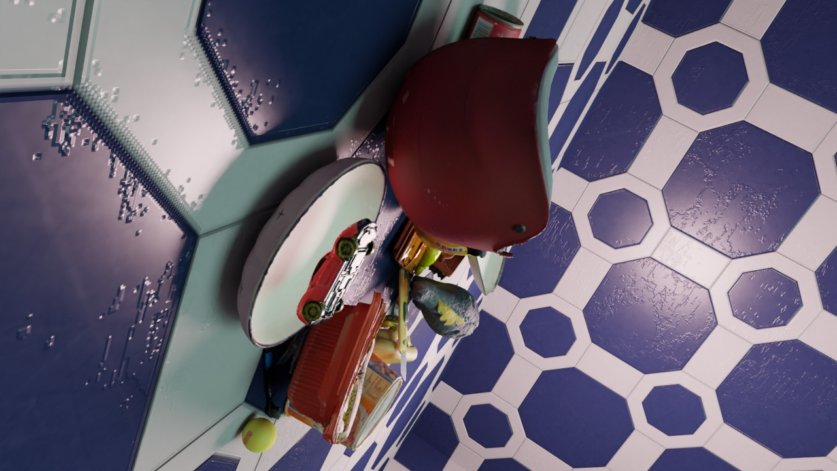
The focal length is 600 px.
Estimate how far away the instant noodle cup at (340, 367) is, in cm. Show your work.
Edge pixels: (377, 291), (334, 443)
True size: about 18.7 cm
Size in pixels = sqrt((377 - 334)^2 + (443 - 291)^2) = 158 px
Distance from the camera = focal length * true size / size in pixels = 600 * 18.7 / 158 = 71.0 cm
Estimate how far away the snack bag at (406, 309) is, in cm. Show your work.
Edge pixels: (397, 294), (397, 321)
True size: about 4.9 cm
Size in pixels = 321 - 294 = 27 px
Distance from the camera = focal length * true size / size in pixels = 600 * 4.9 / 27 = 108.9 cm
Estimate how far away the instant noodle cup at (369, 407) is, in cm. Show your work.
Edge pixels: (375, 355), (318, 431)
True size: about 13.5 cm
Size in pixels = sqrt((375 - 318)^2 + (431 - 355)^2) = 95 px
Distance from the camera = focal length * true size / size in pixels = 600 * 13.5 / 95 = 85.3 cm
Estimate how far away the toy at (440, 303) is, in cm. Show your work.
Edge pixels: (411, 302), (476, 302)
True size: about 11.4 cm
Size in pixels = 476 - 411 = 65 px
Distance from the camera = focal length * true size / size in pixels = 600 * 11.4 / 65 = 105.2 cm
